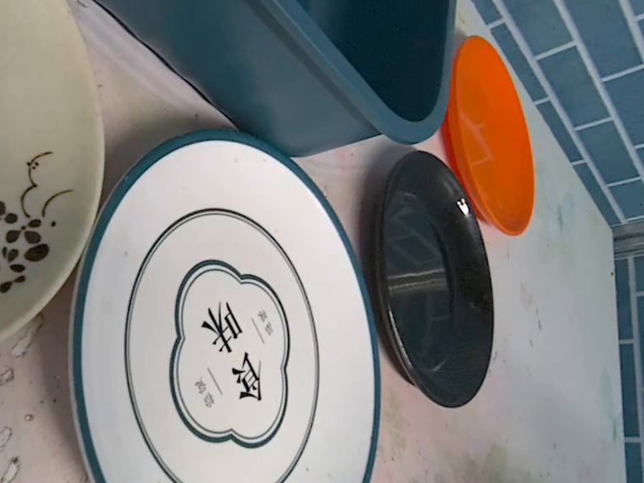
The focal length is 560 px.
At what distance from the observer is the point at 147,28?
0.720 feet

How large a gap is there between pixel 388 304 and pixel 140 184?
7.05 inches

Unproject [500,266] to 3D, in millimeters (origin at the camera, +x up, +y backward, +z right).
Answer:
(-24, -533, 142)

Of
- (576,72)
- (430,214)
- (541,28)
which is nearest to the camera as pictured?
(430,214)

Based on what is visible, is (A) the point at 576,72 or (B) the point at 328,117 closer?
(B) the point at 328,117

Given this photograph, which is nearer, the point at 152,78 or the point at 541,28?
the point at 152,78

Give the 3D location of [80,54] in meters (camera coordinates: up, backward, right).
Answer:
(0.059, -0.184, -0.082)

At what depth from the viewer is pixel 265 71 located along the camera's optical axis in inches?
8.85

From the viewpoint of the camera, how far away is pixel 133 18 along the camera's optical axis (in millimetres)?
214

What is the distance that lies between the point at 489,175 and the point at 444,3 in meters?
0.24

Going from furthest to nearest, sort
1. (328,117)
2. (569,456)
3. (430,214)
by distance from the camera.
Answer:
(569,456)
(430,214)
(328,117)

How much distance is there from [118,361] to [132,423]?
0.02m

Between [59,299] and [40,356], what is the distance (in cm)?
2.0

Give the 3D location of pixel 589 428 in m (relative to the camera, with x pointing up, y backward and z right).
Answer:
(-0.188, -0.669, 0.269)

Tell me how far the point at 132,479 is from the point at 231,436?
5.4 centimetres

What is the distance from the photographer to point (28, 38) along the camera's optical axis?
0.18 meters

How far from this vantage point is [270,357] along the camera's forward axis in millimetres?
266

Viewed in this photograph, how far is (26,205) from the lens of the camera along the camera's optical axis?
0.17 m

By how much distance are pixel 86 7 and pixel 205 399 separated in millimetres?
154

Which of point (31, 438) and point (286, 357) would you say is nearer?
point (31, 438)

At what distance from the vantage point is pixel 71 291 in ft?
0.60

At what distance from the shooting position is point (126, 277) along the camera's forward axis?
8.02 inches

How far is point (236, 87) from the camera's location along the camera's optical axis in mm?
239
